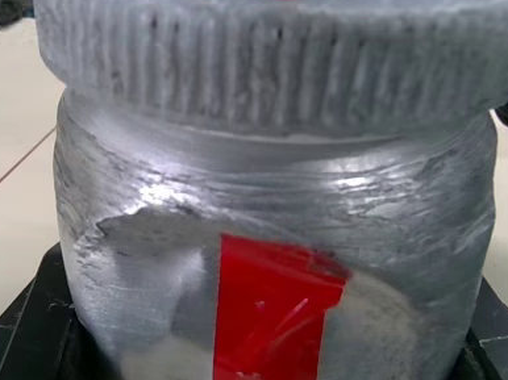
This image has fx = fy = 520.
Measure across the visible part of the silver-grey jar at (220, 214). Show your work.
Real span ~ 4.9 cm
Edges: (59, 214), (492, 214)
Span in pixels = 492 - 59 = 433 px
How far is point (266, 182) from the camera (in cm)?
5.1
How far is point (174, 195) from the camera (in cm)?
5.3
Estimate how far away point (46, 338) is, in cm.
6.2
